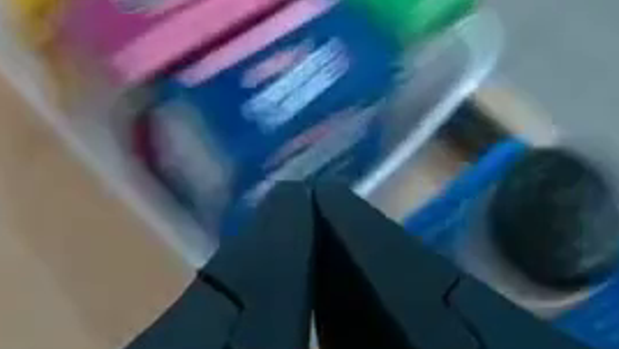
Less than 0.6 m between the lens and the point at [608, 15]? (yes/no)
No.
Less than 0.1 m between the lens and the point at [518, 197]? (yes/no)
No.
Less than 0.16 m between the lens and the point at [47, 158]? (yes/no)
No.
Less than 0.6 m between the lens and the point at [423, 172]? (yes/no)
Yes.
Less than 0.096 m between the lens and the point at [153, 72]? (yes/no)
No.
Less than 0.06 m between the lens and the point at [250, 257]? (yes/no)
No.
